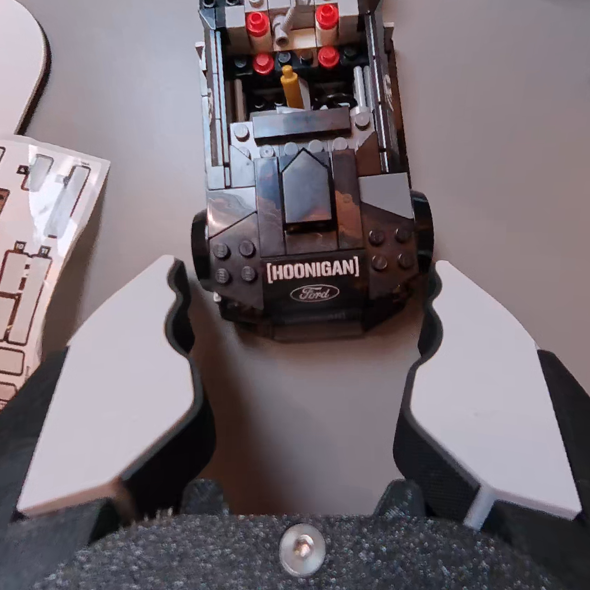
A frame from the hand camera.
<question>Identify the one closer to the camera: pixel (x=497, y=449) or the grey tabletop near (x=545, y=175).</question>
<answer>pixel (x=497, y=449)</answer>
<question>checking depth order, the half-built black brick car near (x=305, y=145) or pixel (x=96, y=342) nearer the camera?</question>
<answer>pixel (x=96, y=342)</answer>
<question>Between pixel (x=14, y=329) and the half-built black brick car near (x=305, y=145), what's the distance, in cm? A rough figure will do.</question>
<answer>12 centimetres</answer>
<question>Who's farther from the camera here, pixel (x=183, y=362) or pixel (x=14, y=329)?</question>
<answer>pixel (x=14, y=329)</answer>
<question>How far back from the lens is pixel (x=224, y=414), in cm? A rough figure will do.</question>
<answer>14 centimetres</answer>
